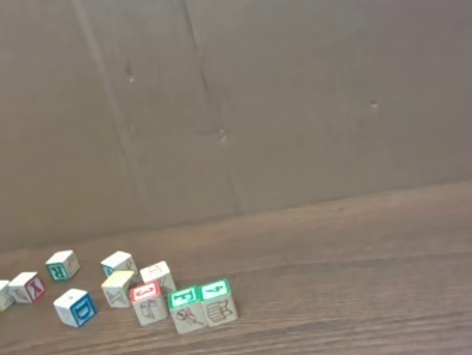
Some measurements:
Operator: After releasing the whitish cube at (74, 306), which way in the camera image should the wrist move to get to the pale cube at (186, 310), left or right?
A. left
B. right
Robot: B
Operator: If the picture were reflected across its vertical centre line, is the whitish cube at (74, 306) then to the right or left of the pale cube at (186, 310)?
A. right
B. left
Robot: A
